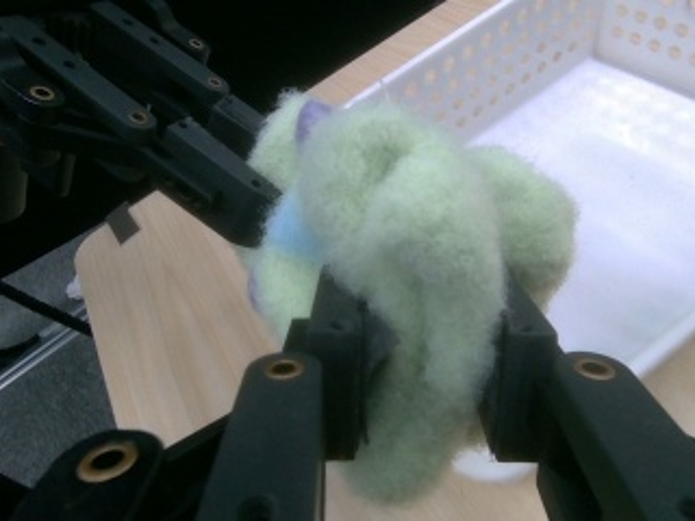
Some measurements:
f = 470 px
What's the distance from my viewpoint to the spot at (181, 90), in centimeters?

Roughly 16.5 cm.

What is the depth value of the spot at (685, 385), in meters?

0.216 m, roughly.

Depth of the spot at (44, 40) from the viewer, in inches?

About 5.3 in.

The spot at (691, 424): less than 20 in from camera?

yes

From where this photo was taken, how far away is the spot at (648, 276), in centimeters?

The camera is 25.0 cm from the spot at (648, 276).

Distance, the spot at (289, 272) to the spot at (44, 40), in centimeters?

Straight line: 9.9 cm.

